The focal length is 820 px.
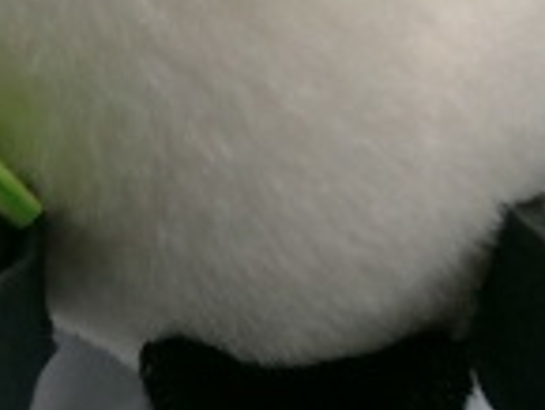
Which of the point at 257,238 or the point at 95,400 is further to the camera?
the point at 95,400

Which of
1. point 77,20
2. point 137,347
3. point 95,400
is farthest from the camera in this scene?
point 95,400

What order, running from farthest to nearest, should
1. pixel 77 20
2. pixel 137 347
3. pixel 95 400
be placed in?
pixel 95 400, pixel 137 347, pixel 77 20

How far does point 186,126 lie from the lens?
0.290 ft

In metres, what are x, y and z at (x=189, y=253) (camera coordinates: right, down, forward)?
(-0.009, 0.005, 0.083)

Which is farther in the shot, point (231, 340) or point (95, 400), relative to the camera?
point (95, 400)

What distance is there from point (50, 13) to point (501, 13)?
0.043 meters

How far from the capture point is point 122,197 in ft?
0.269

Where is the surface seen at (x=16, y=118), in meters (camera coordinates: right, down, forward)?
(-0.026, -0.009, 0.081)

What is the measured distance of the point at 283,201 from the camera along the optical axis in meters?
0.079

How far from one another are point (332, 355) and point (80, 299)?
1.15 inches

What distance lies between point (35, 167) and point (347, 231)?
0.107 feet

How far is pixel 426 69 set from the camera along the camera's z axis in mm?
78

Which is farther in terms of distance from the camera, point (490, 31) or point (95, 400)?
point (95, 400)

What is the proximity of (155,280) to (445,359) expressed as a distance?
34 mm

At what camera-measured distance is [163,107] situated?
8.1cm

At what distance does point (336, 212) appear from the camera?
0.080m

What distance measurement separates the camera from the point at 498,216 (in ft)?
0.294

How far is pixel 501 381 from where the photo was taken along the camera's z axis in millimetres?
91

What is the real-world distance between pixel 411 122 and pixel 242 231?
0.068 feet

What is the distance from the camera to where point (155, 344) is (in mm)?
91

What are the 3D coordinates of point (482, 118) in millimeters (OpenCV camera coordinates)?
(20, -9, 83)

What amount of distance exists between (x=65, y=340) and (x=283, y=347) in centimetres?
7.5
